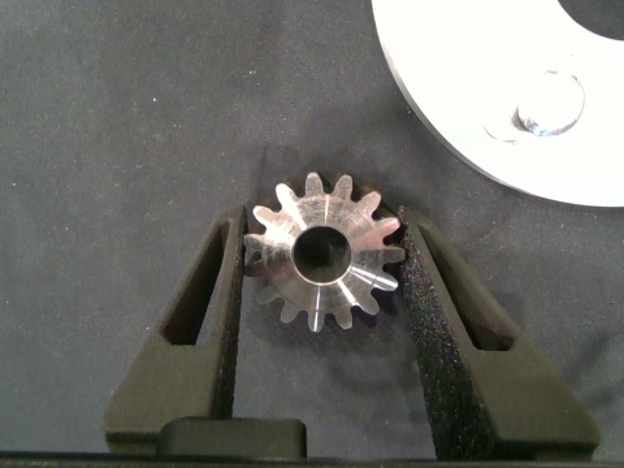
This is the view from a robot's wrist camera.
the silver planetary gear at (323, 265) or point (609, 443) nearer camera = the silver planetary gear at (323, 265)
point (559, 59) compared to point (388, 417), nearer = point (559, 59)
point (466, 96) distance to camera = 11.9 centimetres
camera-to-point (116, 21) distance = 12.0 centimetres
